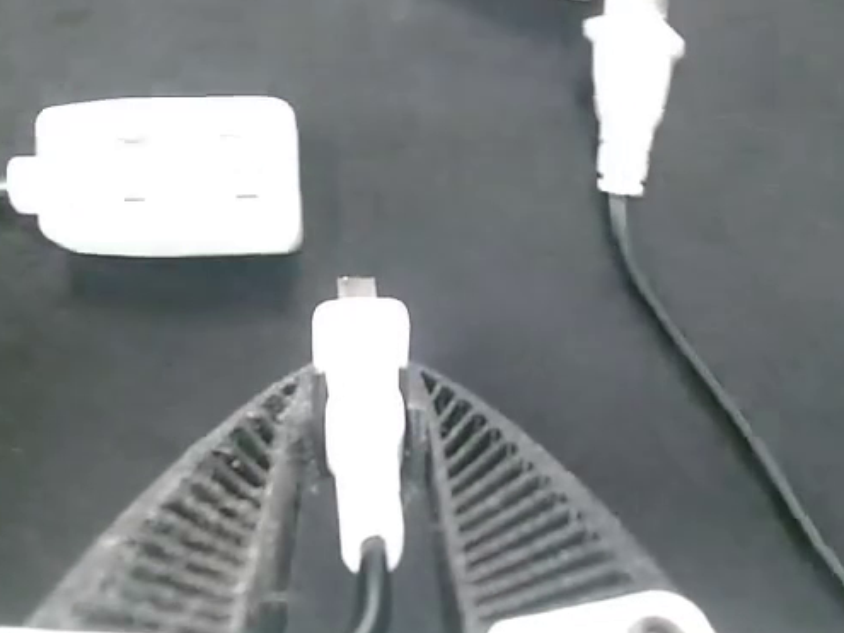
* **distance between the flat outlet socket seen at [161, 176] and the white two-prong plug seen at [360, 401]:** 6.6 centimetres
* **gripper opening for the flat outlet socket:** 3.2 centimetres
* **range to the white two-prong plug:** 12.3 centimetres
* **range to the flat outlet socket:** 15.4 centimetres
